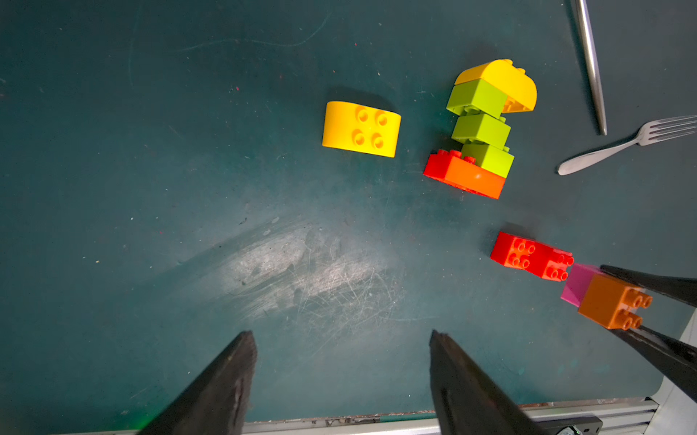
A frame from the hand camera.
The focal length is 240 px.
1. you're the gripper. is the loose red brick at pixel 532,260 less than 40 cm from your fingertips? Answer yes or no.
yes
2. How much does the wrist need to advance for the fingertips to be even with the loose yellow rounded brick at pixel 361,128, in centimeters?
~12.8 cm
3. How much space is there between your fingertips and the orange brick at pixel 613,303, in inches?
~8.6 in
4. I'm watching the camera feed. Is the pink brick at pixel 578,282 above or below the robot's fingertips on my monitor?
above
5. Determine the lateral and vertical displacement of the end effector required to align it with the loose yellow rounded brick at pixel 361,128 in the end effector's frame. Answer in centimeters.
right by 1.2 cm; up by 5.6 cm
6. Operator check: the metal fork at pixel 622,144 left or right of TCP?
right
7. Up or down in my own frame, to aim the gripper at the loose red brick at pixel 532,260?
down
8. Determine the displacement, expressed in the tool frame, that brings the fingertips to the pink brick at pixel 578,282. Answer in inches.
right by 8.0 in; down by 2.3 in; forward by 3.9 in
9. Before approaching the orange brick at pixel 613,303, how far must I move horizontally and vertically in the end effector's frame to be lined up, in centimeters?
right by 20.1 cm; down by 5.3 cm
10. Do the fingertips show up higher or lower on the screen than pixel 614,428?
higher
